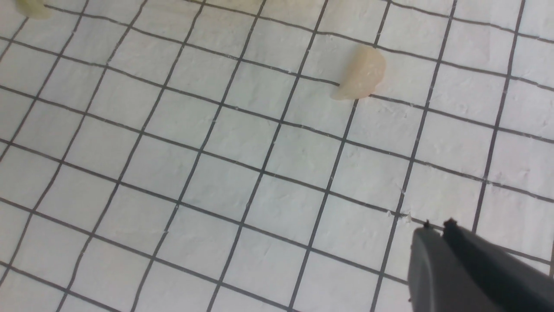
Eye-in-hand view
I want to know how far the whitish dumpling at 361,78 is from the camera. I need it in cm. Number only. 28.9
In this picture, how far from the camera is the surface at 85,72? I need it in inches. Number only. 12.7
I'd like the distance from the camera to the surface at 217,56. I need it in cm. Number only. 30.9
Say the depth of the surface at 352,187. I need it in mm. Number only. 268
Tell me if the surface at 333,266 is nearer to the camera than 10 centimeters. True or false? False
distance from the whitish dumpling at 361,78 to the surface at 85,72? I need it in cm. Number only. 22.1
